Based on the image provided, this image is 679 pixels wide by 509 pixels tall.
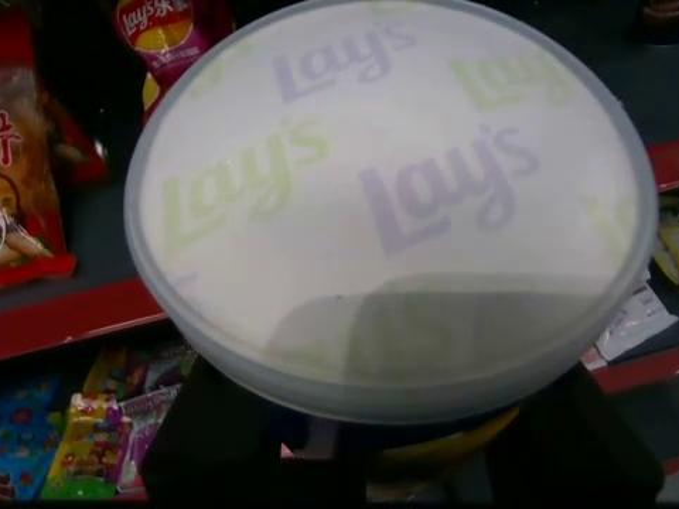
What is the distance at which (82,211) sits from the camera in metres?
0.433

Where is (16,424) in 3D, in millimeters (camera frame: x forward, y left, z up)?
(753, 545, -288)

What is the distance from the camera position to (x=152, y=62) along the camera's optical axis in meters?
0.440

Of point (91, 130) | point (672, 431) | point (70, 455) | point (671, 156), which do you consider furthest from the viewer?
point (672, 431)

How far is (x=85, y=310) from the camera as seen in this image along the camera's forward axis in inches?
13.86

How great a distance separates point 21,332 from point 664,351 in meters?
0.804

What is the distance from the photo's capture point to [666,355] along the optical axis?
0.671m

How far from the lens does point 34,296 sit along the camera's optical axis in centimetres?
35.7

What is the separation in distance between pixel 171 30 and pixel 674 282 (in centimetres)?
81.3

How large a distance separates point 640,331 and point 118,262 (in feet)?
2.345

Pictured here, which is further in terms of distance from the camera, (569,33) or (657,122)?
(569,33)

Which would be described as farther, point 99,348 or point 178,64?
point 99,348

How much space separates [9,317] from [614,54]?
0.616 meters

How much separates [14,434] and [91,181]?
540 millimetres

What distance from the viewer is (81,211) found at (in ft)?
1.422

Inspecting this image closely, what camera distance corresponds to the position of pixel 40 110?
429 mm

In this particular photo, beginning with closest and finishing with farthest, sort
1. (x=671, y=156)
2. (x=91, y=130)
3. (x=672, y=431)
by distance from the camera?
(x=671, y=156) → (x=91, y=130) → (x=672, y=431)

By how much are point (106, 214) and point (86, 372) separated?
0.506 m

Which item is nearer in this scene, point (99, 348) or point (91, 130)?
point (91, 130)

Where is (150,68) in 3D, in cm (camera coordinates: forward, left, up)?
(44.5, 18.4, 18.2)

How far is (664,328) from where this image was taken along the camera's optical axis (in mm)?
686

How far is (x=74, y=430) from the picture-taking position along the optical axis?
28.40 inches

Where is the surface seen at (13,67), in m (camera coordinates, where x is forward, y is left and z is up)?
(0.419, 0.302, 0.174)
